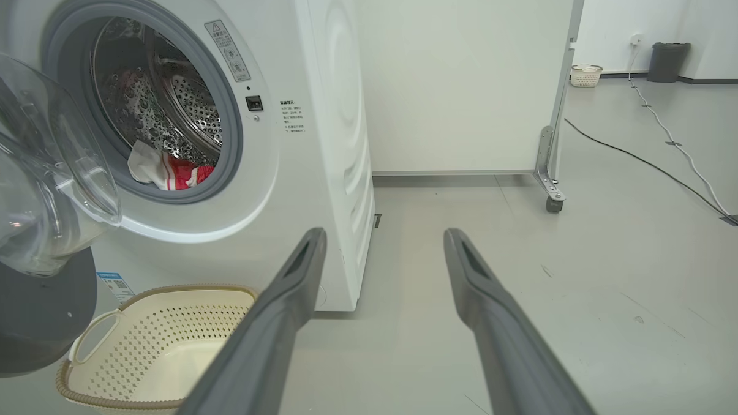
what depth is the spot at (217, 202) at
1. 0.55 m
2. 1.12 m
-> 1. 0.55 m
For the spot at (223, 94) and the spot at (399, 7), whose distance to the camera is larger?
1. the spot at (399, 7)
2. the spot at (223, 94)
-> 1. the spot at (399, 7)
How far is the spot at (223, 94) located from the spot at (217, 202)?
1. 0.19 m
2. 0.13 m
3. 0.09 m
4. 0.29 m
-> 1. 0.19 m
